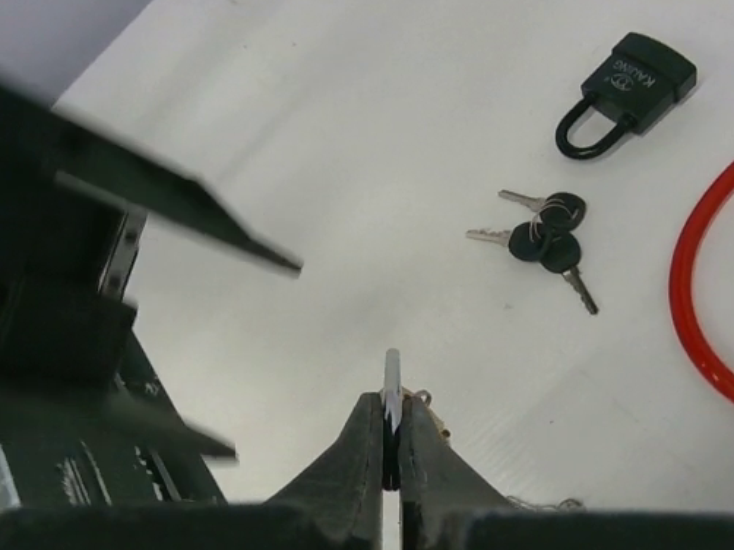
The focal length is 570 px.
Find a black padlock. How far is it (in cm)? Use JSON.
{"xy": [644, 76], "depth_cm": 36.2}
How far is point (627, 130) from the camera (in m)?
0.37
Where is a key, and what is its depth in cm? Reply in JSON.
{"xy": [562, 258], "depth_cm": 36.5}
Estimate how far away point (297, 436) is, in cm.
40.4
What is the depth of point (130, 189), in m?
0.20
